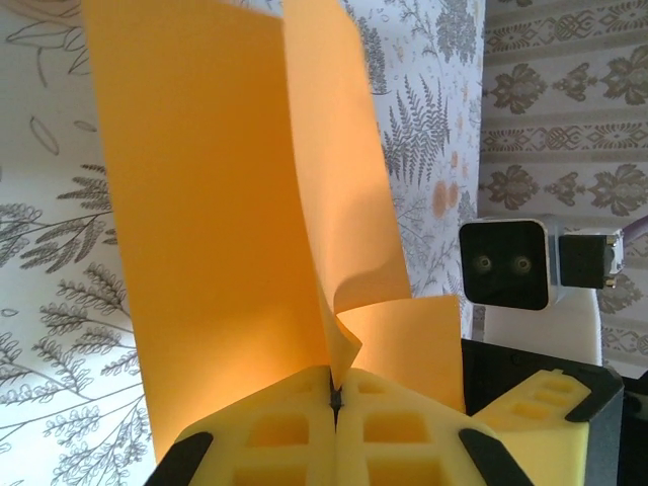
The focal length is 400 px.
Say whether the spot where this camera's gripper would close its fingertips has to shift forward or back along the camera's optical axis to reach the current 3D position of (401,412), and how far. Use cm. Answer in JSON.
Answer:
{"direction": "back", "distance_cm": 2.5}

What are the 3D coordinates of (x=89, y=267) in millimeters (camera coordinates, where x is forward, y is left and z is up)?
(146, 89, -9)

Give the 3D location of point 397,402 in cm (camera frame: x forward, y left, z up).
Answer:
(7.2, -1.3, -2.9)

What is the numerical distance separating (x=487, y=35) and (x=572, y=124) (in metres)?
0.178

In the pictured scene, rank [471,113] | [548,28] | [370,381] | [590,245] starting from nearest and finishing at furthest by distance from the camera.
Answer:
[370,381], [590,245], [471,113], [548,28]

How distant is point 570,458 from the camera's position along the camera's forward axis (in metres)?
0.107

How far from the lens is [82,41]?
136 millimetres

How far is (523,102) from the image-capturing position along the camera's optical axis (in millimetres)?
561

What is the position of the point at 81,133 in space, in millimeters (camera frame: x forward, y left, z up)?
(139, 87, 39)

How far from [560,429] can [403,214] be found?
0.838 ft

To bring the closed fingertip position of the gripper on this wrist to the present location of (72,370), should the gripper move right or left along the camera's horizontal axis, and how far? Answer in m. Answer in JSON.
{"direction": "left", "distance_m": 0.096}

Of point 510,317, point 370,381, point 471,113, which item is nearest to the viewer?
point 370,381

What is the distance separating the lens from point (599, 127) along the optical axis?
0.512m

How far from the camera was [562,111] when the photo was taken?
53.5cm

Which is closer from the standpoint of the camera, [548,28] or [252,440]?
[252,440]

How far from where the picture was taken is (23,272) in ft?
0.424

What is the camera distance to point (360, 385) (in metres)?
0.079

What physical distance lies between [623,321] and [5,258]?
2.180 ft

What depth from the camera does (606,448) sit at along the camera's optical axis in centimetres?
12.2

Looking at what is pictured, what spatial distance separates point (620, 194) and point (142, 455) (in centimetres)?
60.0

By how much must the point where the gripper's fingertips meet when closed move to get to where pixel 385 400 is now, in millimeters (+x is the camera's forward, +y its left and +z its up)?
(-21, -9, 5)

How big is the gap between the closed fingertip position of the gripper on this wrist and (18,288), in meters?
0.111

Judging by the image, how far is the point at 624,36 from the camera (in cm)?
48.1

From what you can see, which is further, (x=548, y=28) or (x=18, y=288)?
(x=548, y=28)

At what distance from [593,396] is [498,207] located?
0.528 m

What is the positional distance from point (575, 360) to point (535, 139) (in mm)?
482

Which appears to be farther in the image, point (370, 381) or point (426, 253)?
point (426, 253)
